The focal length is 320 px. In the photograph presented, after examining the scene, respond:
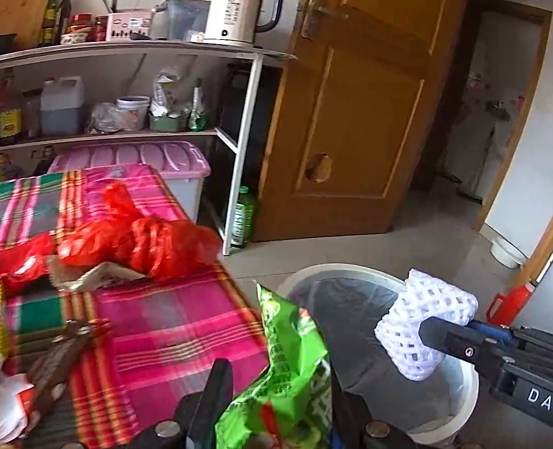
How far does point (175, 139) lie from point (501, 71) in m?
3.31

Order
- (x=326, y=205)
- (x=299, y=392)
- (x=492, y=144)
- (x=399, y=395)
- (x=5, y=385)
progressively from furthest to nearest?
(x=492, y=144)
(x=326, y=205)
(x=399, y=395)
(x=5, y=385)
(x=299, y=392)

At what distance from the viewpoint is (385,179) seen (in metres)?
1.44

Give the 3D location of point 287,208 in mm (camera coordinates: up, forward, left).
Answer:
(63, 1280, -41)

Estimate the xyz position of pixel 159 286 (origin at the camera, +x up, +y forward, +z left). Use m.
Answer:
(-0.047, 0.238, 0.091)

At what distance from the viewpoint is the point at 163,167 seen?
3.182 feet

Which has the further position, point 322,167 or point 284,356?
point 322,167

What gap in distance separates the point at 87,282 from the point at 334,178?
1.19 metres

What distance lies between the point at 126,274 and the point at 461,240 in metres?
2.19

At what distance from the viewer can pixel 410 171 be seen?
1548 mm

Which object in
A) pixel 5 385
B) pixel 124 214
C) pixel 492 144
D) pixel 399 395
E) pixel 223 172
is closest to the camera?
pixel 5 385

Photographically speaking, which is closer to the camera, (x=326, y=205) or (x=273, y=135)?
(x=273, y=135)

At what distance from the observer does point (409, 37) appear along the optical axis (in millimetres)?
1079

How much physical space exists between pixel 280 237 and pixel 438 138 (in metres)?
2.08

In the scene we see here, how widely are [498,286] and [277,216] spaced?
4.396 feet

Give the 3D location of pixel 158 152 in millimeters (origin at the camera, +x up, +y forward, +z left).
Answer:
(270, 1081, 413)

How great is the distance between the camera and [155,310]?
0.710 feet

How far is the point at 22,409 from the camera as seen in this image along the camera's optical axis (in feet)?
0.34

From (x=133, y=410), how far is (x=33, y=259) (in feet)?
0.53

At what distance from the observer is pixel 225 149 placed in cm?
121.3

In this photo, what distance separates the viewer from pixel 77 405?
13.5 cm

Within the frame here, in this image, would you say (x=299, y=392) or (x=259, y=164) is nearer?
(x=299, y=392)

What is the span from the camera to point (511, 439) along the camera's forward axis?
0.54 metres
